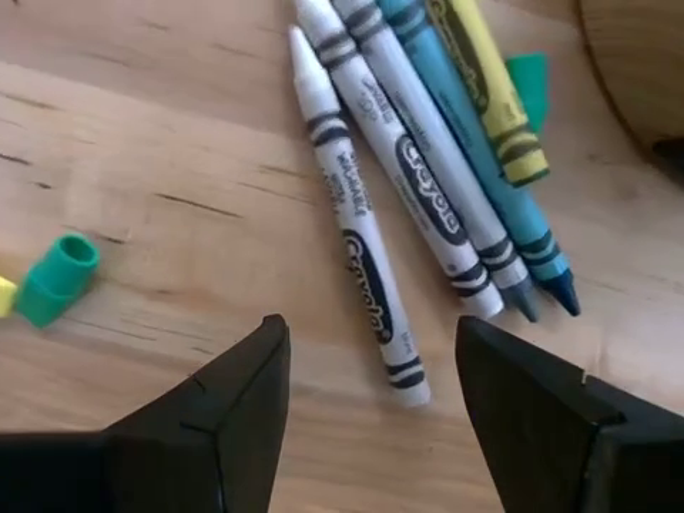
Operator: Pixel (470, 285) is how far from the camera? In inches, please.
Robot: ~4.5 inches
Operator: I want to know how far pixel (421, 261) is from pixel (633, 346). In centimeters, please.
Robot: ~6.5 centimeters
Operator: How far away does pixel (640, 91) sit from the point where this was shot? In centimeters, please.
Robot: ~10.4 centimeters
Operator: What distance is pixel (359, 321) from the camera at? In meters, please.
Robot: ~0.118 meters
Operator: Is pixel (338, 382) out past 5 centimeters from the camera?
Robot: Yes
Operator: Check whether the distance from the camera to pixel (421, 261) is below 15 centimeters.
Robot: Yes
